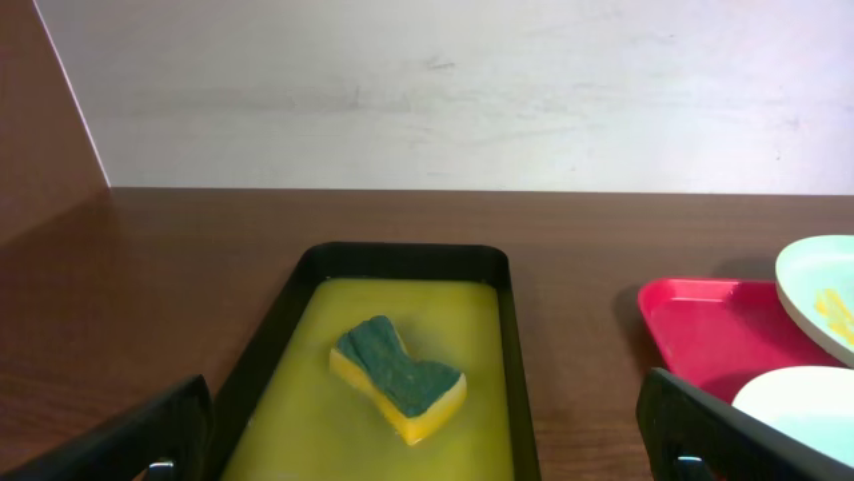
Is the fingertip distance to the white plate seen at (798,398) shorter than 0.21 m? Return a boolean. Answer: false
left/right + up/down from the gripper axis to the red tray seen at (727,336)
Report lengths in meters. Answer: 0.245 m right, 0.151 m down
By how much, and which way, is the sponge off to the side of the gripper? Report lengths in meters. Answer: 0.009 m left
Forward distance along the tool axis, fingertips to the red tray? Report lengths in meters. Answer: 0.211 m
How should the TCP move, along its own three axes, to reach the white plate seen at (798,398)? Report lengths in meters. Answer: 0.243 m right, 0.143 m down, 0.137 m forward
